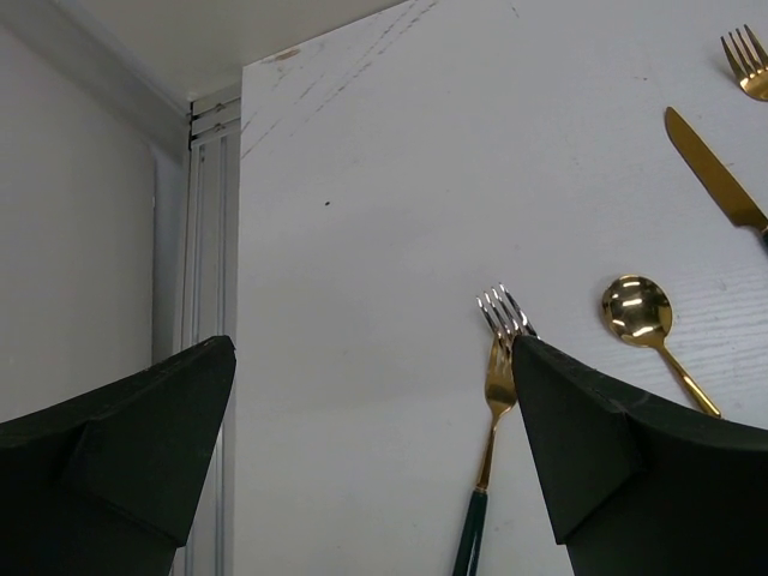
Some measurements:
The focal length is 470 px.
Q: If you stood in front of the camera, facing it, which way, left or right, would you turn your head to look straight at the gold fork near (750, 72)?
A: left
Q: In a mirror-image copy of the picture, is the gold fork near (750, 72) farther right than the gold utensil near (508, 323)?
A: no
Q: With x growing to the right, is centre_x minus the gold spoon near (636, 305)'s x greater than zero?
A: no
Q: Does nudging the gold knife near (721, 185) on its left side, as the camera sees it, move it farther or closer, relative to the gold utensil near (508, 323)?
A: farther
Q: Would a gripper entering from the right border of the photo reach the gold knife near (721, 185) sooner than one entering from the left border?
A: yes
